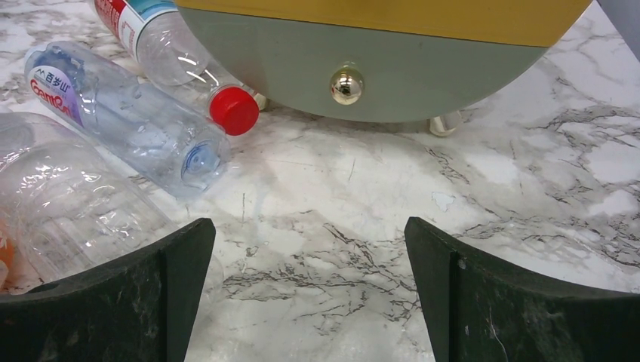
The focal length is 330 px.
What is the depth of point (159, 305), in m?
0.099
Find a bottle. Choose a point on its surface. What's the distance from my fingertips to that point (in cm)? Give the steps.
Where the fingertips would meet: pixel (307, 223), depth ≈ 14.9 cm
Bottle: pixel (147, 127), depth ≈ 20.9 cm
Ahead = object depth − fingertip depth = 20.9 − 14.9 = 6.0 cm
Right of the fingertips ≈ -10.5 cm
Down from the fingertips ≈ -5.4 cm
Distance = √(ahead² + right² + down²) = √(6.0² + (-10.5)² + (-5.4)²) = 13.2 cm
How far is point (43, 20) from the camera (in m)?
0.347
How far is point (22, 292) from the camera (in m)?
0.195
